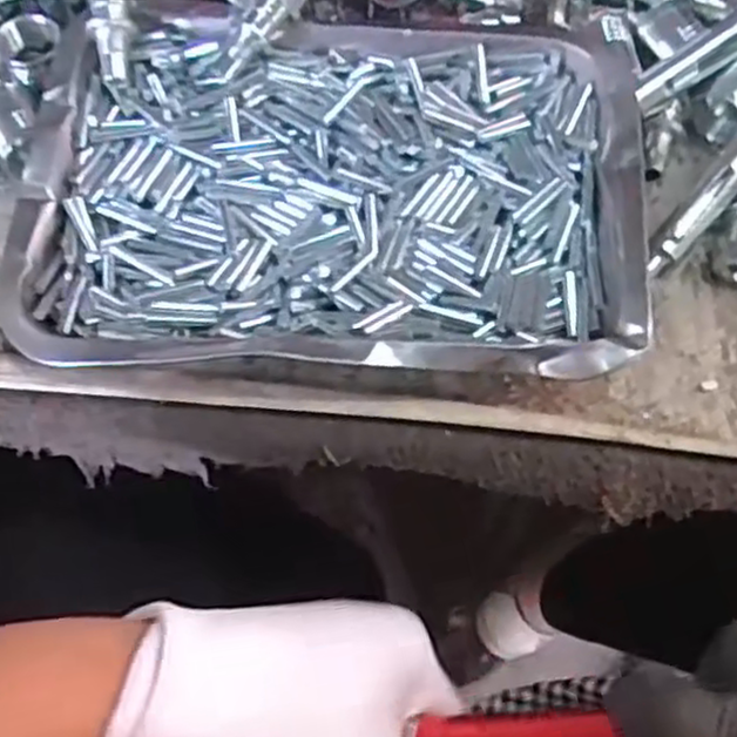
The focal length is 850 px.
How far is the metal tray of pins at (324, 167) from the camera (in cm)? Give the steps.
Edges: (20, 184), (644, 204)
Physical size ≈ 26.2 cm
Size in the image = √((644 − 20)² + (204 − 184)²) = 624 px
Distance = focal length × physical size ÷ size in the image = 850 × 26.2 ÷ 624 = 35.7 cm
